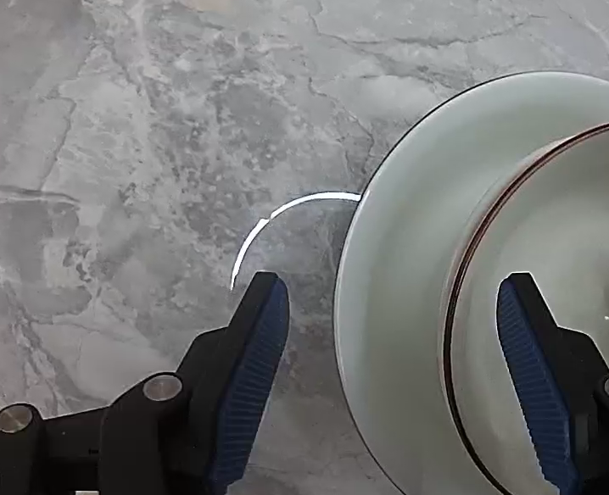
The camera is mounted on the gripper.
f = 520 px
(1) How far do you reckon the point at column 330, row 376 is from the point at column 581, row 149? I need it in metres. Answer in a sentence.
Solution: A string stretched from the point at column 330, row 376 to the point at column 581, row 149 would measure 0.13 metres.
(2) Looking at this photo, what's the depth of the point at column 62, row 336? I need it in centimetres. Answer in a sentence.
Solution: Relative to the camera, the point at column 62, row 336 sits at a depth of 21 centimetres.
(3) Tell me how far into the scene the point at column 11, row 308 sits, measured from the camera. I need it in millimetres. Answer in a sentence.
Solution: The estimated depth of the point at column 11, row 308 from the camera is 210 millimetres.
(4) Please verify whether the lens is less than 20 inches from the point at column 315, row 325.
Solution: Yes
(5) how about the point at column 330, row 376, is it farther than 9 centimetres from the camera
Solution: Yes
